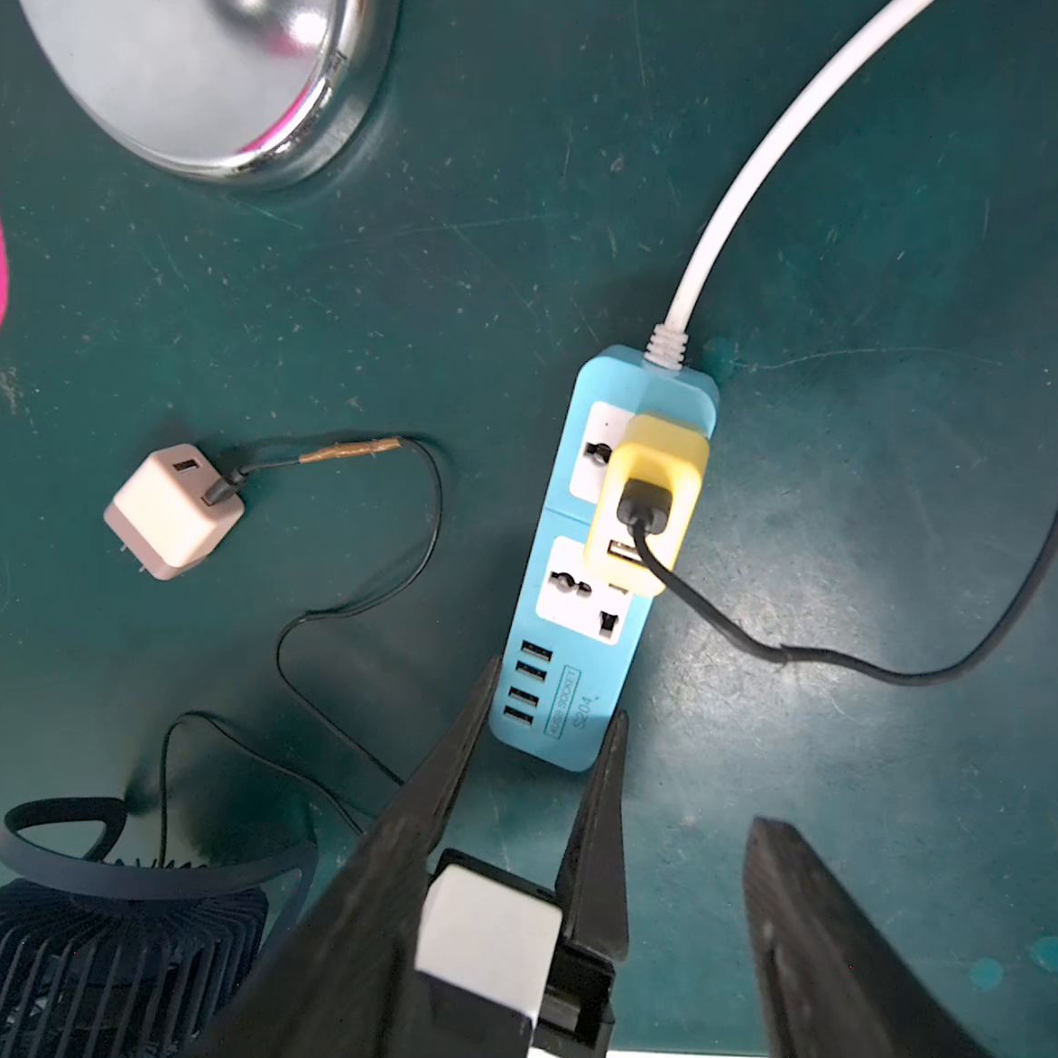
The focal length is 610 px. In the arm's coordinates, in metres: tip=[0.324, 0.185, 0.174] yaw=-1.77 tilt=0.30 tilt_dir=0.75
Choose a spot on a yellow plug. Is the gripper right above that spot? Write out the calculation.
Yellow plug: pixel (662, 452)
Spot straight below the gripper: (647, 590)
Error right in the image ≈ 0.003 m
Error up in the image ≈ 0.044 m
Image right, in the arm's axes = (cos(yaw), sin(yaw)) = (cos(-1.77), sin(-1.77)) = (-0.198, -0.980)
Image up, in the arm's axes = (-sin(yaw), cos(yaw)) = (0.980, -0.198)
Move = error right × image right + error up × image up = 0.003 × (-0.198, -0.980) + 0.044 × (0.980, -0.198) = (0.043, -0.012) m
Goal = tip + move = (0.324, 0.185) + (0.043, -0.012) = (0.367, 0.173) m
Distance to move = √(0.043² + (-0.012)²) = 0.045 m
Lined up (within 0.02 m)? 0.045 ≥ 0.02, so no
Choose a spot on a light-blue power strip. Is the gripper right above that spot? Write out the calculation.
Light-blue power strip: pixel (578, 618)
Spot straight below the gripper: (647, 590)
Error right in the image ≈ -0.028 m
Error up in the image ≈ -0.024 m
Image right, in the arm's axes = (cos(yaw), sin(yaw)) = (cos(-1.77), sin(-1.77)) = (-0.198, -0.980)
Image up, in the arm's axes = (-sin(yaw), cos(yaw)) = (0.980, -0.198)
Move = error right × image right + error up × image up = -0.028 × (-0.198, -0.980) + (-0.024) × (0.980, -0.198) = (-0.018, 0.032) m
Goal = tip + move = (0.324, 0.185) + (-0.018, 0.032) = (0.306, 0.217) m
Distance to move = √((-0.018)² + 0.032²) = 0.037 m
Lined up (within 0.02 m)? 0.037 ≥ 0.02, so no
